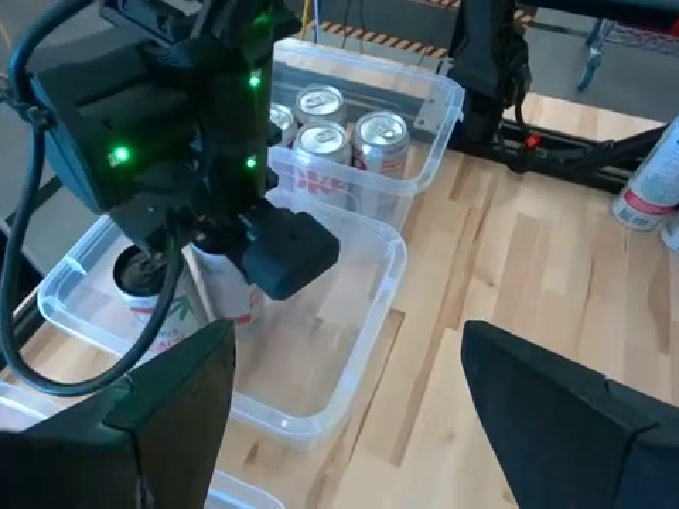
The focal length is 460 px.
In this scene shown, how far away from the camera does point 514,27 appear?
52.1 centimetres

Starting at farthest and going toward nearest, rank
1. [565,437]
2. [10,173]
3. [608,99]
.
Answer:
[608,99] > [10,173] > [565,437]

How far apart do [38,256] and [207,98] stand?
169.2cm

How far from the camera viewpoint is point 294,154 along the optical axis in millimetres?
458

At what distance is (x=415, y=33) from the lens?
2.428 meters

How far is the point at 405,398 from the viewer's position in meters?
0.453

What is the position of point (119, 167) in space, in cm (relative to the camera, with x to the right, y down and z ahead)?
(-10.6, -4.2, 21.4)

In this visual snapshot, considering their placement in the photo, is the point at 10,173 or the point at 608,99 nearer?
the point at 10,173

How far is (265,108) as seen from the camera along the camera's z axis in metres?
0.262

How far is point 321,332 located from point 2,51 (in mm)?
2848

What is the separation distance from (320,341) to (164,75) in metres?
0.329

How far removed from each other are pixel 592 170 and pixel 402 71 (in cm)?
28.8

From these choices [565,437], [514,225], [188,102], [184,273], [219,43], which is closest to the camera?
[565,437]

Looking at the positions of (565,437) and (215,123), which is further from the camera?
(215,123)

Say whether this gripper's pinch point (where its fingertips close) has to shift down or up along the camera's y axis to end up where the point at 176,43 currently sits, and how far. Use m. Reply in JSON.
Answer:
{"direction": "up", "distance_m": 0.117}

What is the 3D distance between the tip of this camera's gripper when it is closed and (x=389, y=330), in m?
0.394

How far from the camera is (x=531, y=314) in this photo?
1.685 feet

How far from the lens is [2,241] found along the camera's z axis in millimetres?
984

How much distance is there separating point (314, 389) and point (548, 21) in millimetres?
2734

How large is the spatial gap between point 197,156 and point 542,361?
230 mm

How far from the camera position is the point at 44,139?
0.219 meters

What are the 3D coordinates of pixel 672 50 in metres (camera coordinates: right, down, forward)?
(1.617, -0.994, 2.328)

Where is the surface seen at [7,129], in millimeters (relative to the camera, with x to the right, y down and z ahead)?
(-1515, -573, 1985)

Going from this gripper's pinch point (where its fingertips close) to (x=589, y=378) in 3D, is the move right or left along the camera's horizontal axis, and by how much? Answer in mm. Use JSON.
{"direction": "right", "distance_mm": 38}

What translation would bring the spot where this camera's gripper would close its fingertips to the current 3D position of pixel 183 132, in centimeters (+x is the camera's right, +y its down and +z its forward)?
(-8.6, -8.5, 12.8)

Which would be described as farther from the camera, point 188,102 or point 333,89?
point 333,89

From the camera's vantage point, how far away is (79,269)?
364 millimetres
